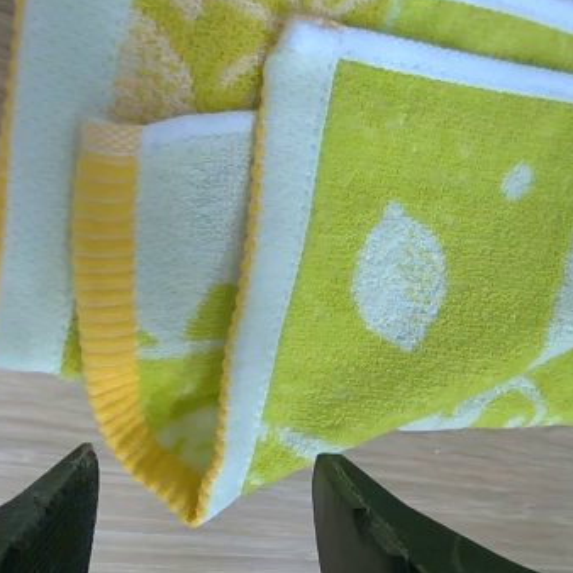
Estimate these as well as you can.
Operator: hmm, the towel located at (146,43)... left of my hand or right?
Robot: I'm going with left.
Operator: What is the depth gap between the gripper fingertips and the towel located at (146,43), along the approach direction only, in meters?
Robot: 0.058m more.
